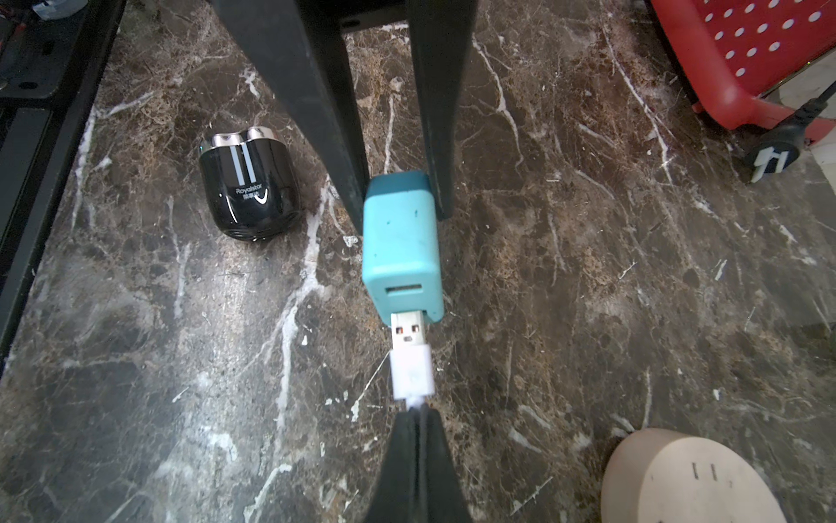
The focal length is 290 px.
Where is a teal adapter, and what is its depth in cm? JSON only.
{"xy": [402, 266], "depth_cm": 9.1}
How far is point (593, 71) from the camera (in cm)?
31.8
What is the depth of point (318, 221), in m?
0.217
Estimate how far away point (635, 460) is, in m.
0.178
